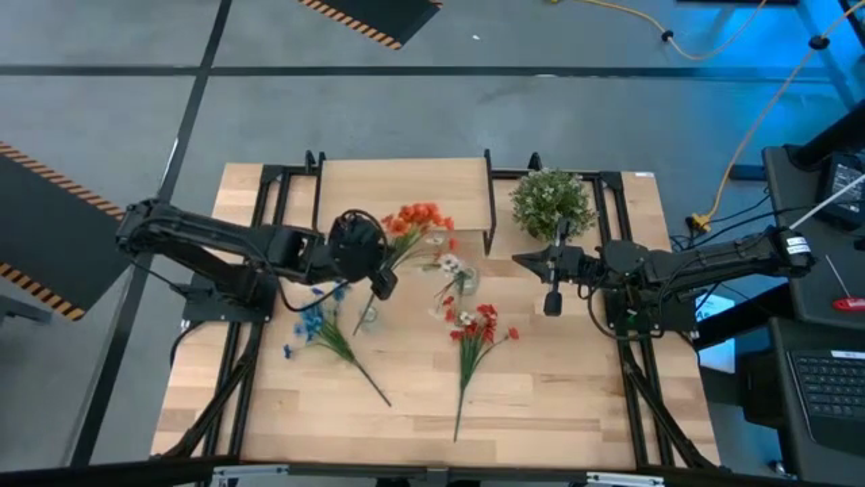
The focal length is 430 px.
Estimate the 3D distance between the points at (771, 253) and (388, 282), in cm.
65.3
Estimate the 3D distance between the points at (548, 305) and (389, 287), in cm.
29.1
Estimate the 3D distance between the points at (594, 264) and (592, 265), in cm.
0.4
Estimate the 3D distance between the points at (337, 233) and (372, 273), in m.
0.113
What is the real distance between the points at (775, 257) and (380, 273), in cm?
67.5
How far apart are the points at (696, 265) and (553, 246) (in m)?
0.249
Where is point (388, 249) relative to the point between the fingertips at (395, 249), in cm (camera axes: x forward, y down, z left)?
-2.7, 0.0, 1.1
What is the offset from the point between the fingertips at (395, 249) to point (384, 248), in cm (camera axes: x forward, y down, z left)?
-2.5, -0.3, 1.9
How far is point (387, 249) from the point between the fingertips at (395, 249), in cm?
3.3
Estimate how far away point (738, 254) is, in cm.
74.6
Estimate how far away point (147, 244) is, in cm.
68.0
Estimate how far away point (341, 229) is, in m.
0.807
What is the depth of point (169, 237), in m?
0.671
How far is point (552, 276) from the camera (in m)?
0.823
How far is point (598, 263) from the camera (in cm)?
80.3
